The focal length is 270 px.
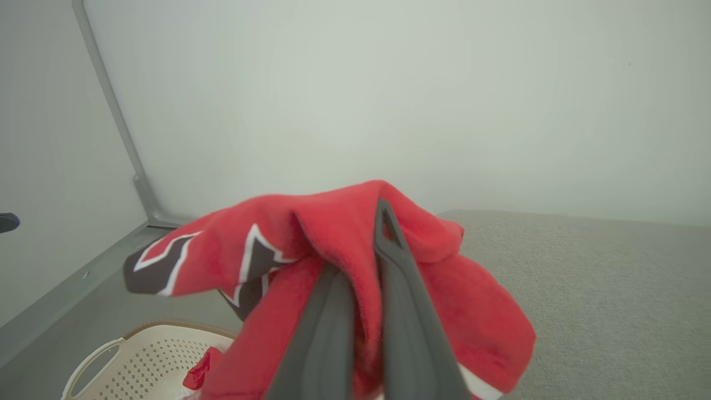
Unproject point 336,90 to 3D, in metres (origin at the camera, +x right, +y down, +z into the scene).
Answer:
(-0.053, -0.333, 0.700)

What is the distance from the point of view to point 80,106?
774 millimetres

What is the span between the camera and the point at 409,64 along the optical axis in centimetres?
63.4

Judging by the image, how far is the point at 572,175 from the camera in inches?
26.44

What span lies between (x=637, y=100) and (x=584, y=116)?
4.06 inches

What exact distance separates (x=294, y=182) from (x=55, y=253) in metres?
0.678

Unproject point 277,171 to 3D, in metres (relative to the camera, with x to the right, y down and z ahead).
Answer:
(-0.246, -0.155, 0.848)

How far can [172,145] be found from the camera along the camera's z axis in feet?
2.910

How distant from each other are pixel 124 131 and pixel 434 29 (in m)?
0.995

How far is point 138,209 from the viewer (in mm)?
970

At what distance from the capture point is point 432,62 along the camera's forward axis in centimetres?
62.2

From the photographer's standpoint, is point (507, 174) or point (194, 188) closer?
point (507, 174)

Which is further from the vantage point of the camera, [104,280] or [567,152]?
[104,280]

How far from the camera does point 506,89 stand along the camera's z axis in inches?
24.20

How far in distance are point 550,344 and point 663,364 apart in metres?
0.103

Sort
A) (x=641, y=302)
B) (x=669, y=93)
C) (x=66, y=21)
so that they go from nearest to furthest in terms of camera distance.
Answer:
(x=641, y=302)
(x=669, y=93)
(x=66, y=21)

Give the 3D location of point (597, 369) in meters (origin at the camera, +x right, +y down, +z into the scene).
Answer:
(0.238, 0.148, 0.268)

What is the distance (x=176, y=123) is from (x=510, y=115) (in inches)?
36.99

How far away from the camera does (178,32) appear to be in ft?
2.352

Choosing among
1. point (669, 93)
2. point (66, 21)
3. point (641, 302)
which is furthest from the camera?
point (66, 21)

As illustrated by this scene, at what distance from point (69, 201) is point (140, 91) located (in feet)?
1.249

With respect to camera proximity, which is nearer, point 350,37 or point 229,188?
point 350,37

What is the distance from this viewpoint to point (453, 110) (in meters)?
0.661
